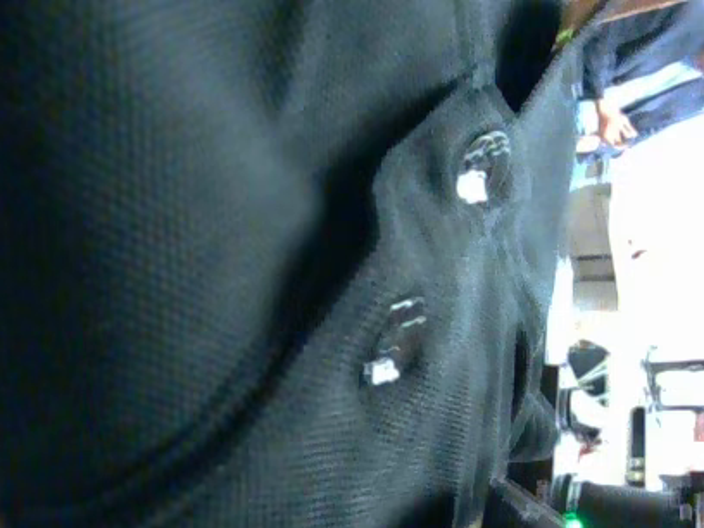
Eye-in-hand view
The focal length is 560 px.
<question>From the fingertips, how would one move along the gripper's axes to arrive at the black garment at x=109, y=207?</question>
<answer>left 1.8 cm; up 5.8 cm; back 1.8 cm</answer>
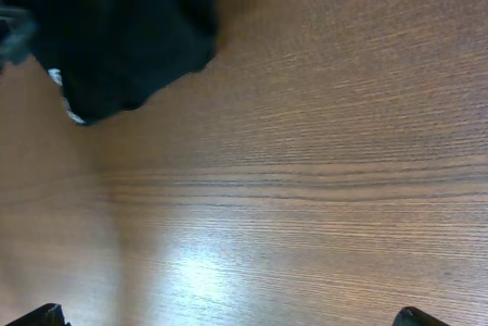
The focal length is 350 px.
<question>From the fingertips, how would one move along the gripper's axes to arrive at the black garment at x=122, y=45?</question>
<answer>left 9.1 cm; up 6.3 cm; forward 24.7 cm</answer>
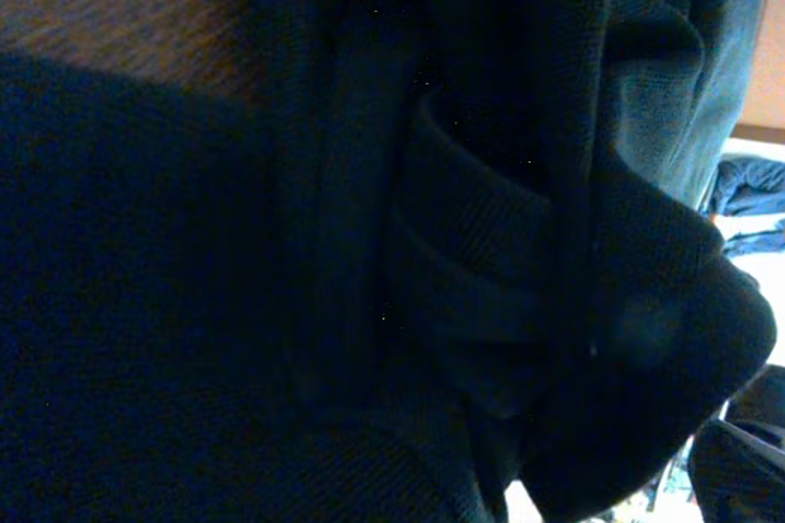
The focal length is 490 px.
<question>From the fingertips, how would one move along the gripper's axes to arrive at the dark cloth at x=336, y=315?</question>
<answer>left 2.0 cm; up 2.8 cm; forward 0.2 cm</answer>
